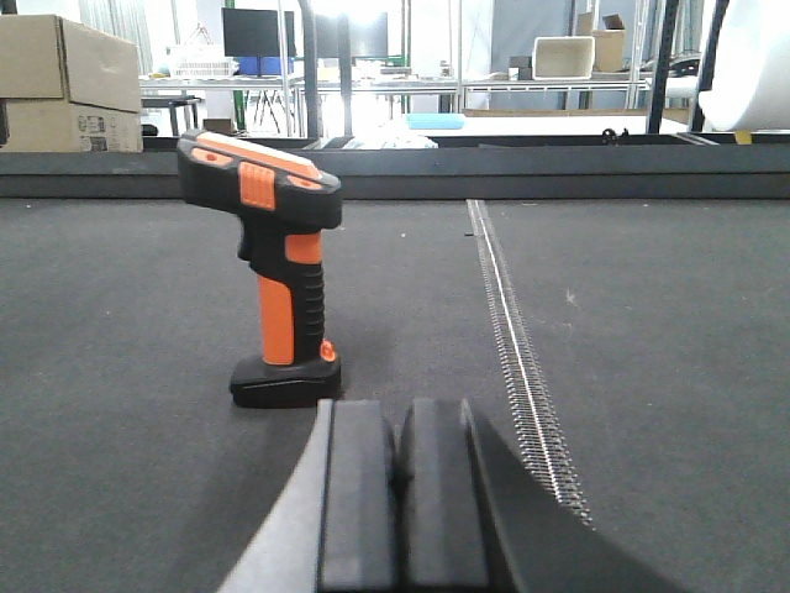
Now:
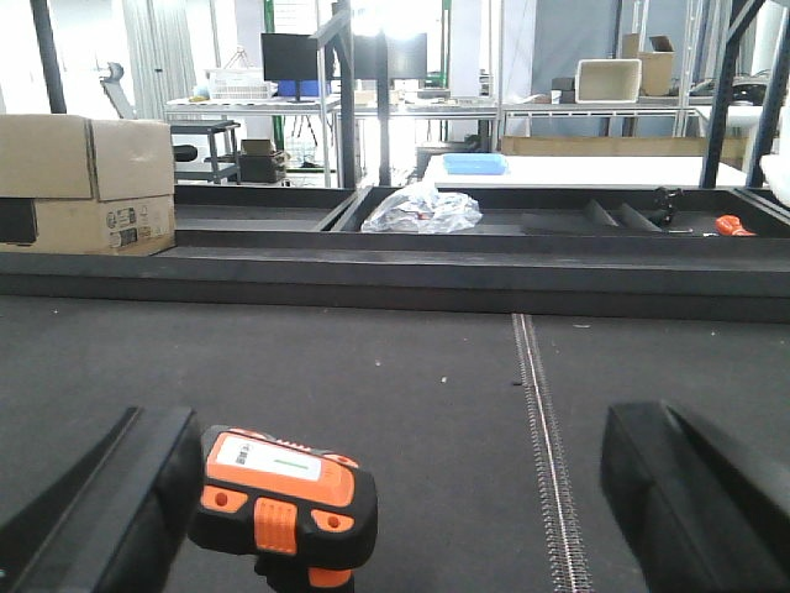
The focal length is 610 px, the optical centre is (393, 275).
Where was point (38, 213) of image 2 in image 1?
[9, 113]
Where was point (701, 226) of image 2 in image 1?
hidden
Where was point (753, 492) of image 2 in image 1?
on the gripper
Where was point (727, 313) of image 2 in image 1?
[659, 190]
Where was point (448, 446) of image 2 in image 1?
[406, 269]
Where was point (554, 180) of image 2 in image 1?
[511, 131]
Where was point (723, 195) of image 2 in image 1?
[666, 137]
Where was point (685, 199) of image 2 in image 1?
[630, 139]
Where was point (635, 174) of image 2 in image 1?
[586, 126]
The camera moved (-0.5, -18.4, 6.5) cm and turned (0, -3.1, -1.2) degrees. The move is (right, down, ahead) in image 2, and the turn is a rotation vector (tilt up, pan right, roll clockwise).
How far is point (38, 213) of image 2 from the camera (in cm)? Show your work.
In image 1: (9, 113)
Lens distortion: small
Corrected for the turn = (9, 113) rotated by (0, 3.1, 1.2) degrees = (57, 111)
Parallax in y = 111 - 213 = -102 px
Pixels from centre = 111 - 275 = -164 px
Depth = (focal length * move down - pixels from centre * move ahead) / parallax = (610 * (-18.4) - (-164) * 6.5) / (-102) = (-11224 - (-1066)) / (-102) = -10158 / (-102) = 99.6 cm
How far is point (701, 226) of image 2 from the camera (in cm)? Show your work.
In image 1: hidden, so can't triangulate
Estimated depth: about 175.6 cm
